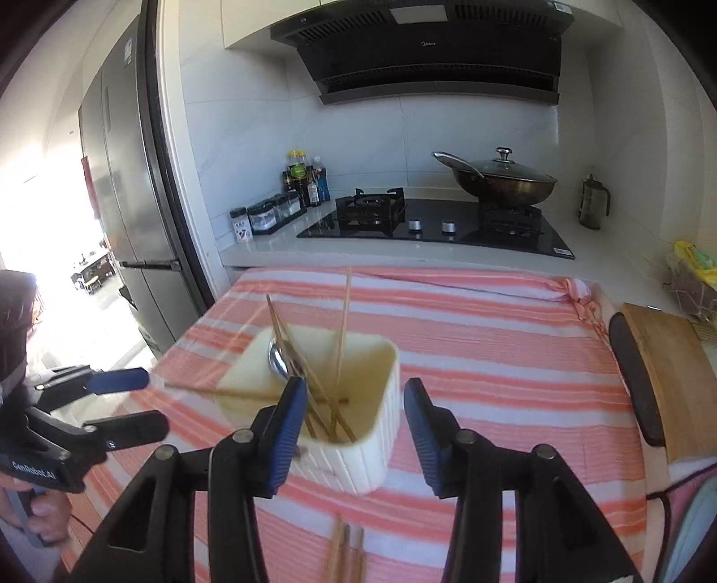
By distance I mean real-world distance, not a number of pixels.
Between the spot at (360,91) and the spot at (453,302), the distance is 848 mm.
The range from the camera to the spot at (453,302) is 502 mm.
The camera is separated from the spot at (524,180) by 520 mm.
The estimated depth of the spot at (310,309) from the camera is 549 mm.
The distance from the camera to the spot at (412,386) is 116 mm.
